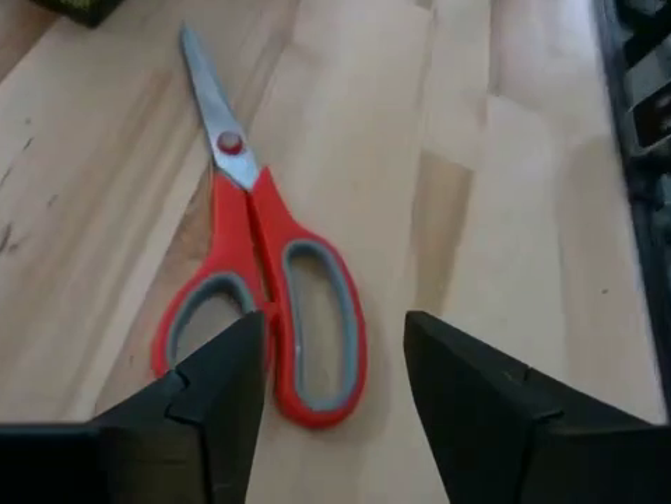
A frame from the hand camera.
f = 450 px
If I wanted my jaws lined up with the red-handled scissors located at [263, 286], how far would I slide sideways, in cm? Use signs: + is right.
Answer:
-2.5
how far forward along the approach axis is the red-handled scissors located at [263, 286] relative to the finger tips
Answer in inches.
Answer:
2.5
